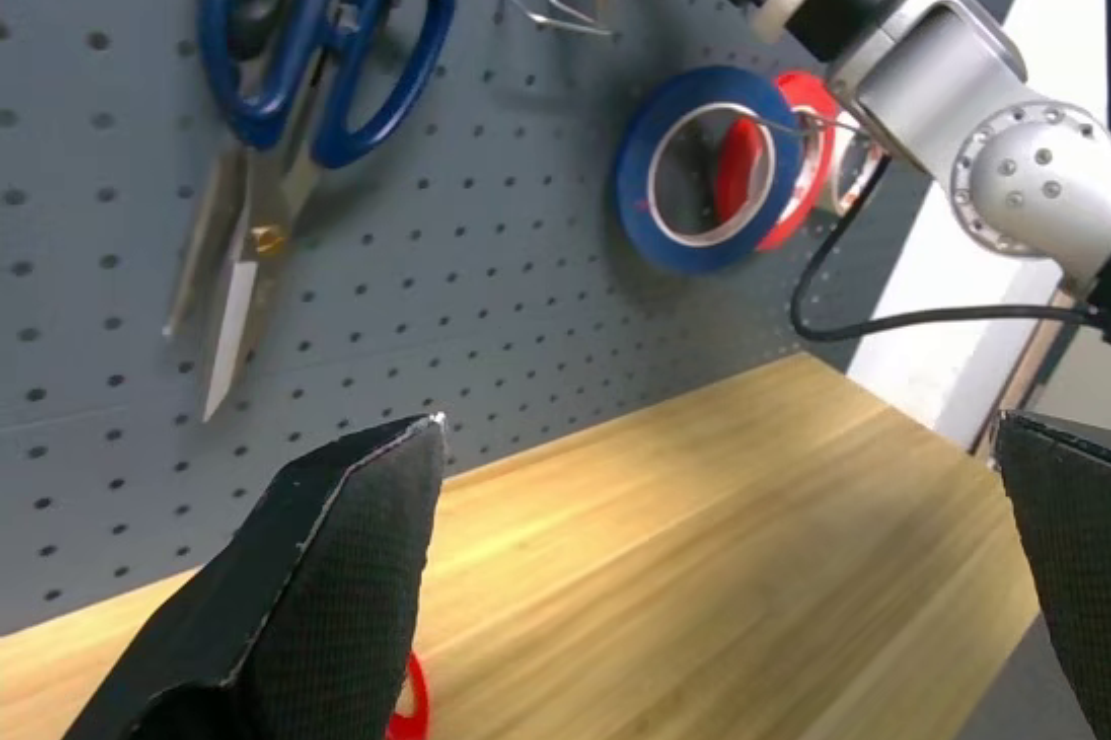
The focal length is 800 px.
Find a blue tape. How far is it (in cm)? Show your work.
Position in the image: (692, 92)
Opposite edges: (655, 262), (756, 75)
Size in the image = sqrt((756 - 655)^2 + (262 - 75)^2) = 213 px
Actual size: about 11.9 cm
Depth = focal length * actual size / size in the image = 800 * 11.9 / 213 = 44.7 cm
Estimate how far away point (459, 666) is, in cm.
36.7
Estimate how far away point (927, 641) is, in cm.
46.9
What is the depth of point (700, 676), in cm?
40.1
